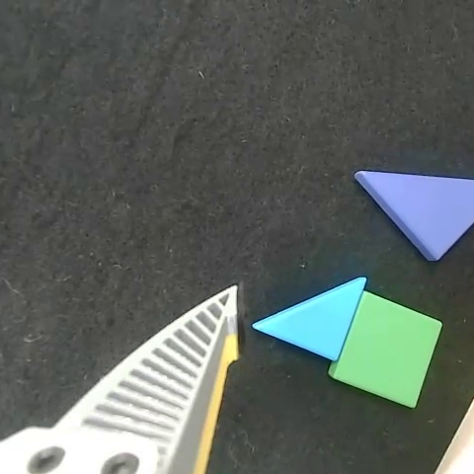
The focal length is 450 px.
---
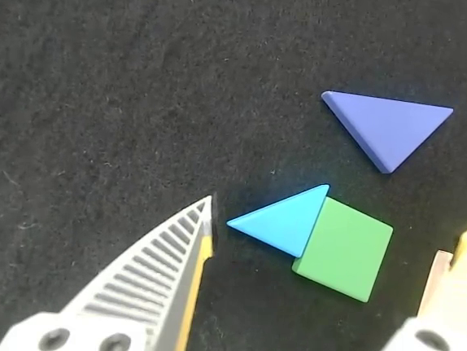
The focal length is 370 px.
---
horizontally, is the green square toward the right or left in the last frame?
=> right
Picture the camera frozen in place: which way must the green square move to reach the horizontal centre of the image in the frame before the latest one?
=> left
